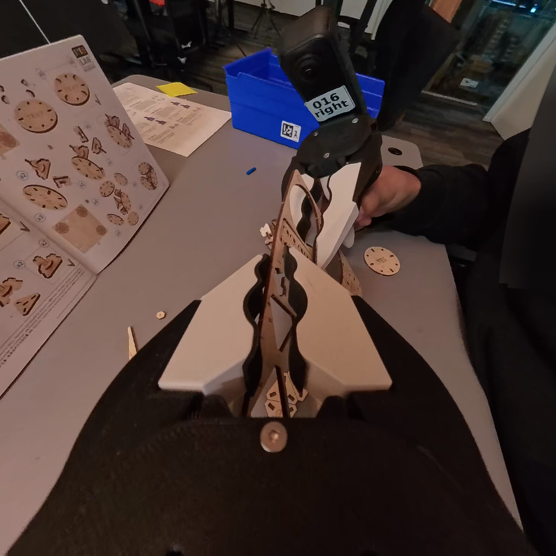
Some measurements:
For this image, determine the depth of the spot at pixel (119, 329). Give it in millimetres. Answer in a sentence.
Along the camera's viewing axis, the spot at pixel (119, 329) is 238mm out.
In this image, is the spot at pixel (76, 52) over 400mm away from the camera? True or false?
false
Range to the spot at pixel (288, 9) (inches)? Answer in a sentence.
The spot at pixel (288, 9) lies at roughly 169.9in from the camera.
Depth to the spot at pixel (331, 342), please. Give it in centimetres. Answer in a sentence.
The camera is separated from the spot at pixel (331, 342) by 7.7cm.
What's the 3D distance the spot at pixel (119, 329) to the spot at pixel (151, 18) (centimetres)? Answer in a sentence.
The distance of the spot at pixel (119, 329) from the spot at pixel (151, 18) is about 258.6cm.
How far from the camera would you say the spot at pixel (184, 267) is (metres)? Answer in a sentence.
In this image, the depth of the spot at pixel (184, 267) is roughly 0.291m.
